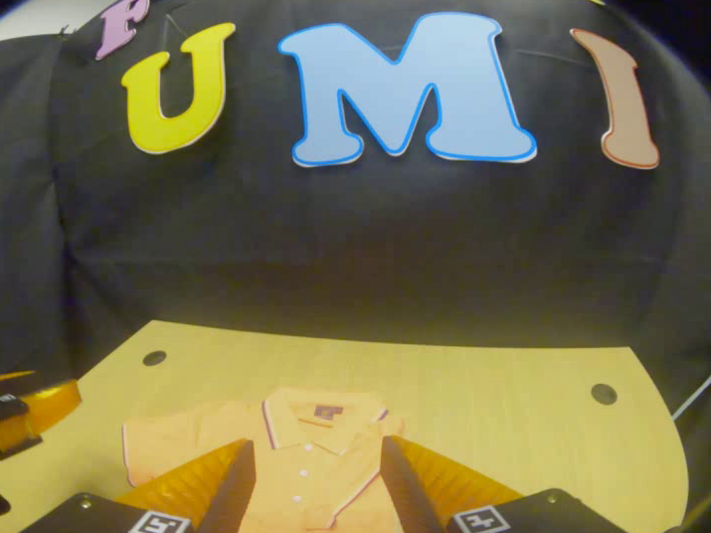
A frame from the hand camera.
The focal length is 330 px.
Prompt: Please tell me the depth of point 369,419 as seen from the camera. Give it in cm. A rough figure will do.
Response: approximately 37 centimetres

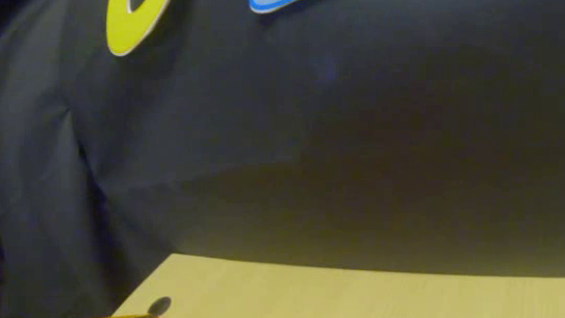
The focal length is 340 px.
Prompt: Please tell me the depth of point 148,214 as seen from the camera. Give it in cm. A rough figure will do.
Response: approximately 68 centimetres

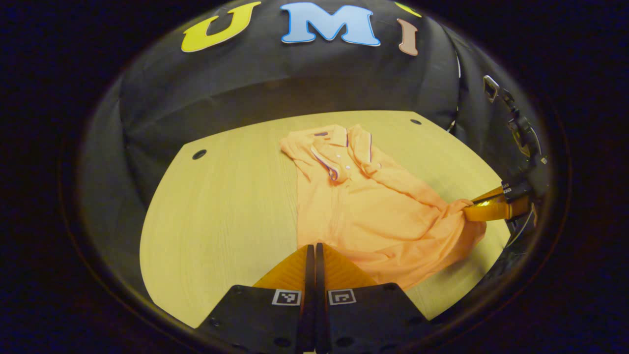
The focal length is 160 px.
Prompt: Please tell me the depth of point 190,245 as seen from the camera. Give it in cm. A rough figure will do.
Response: approximately 20 centimetres

